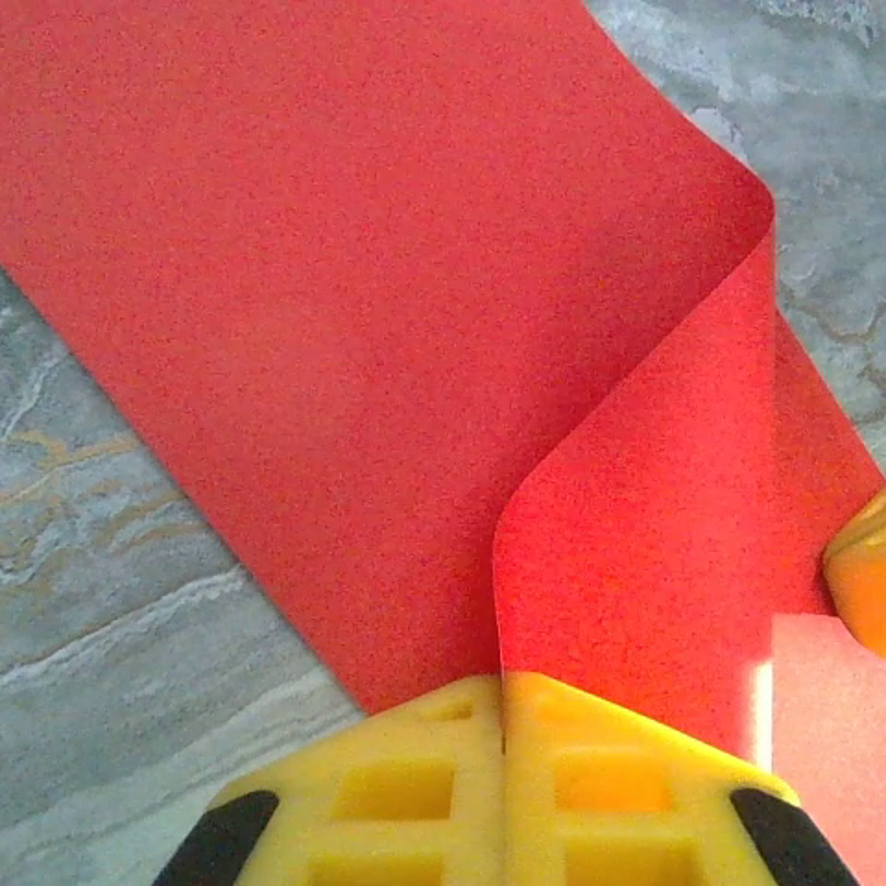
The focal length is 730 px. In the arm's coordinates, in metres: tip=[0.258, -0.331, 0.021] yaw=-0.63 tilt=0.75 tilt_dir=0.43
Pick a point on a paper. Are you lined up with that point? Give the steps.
Paper: at (353, 275)
Where the gripper would land if it went straight down: (482, 710)
Offset right in the picture ~ -0.020 m
Offset up in the picture ~ 0.058 m
Picture right, in the arm's axes = (cos(yaw), sin(yaw)) = (cos(-0.63), sin(-0.63)) = (0.808, -0.589)
Picture up, in the arm's axes = (-sin(yaw), cos(yaw)) = (0.589, 0.808)
Move = offset right * picture right + offset up * picture up = -0.020 * (0.808, -0.589) + 0.058 * (0.589, 0.808) = (0.018, 0.059) m
New position = tip + move = (0.258, -0.331) + (0.018, 0.059) = (0.276, -0.272) m
Length of the move = sqrt(0.018**2 + 0.059**2) = 0.062 m
Lined up (within 0.02 m)? 0.062 >= 0.02, so no
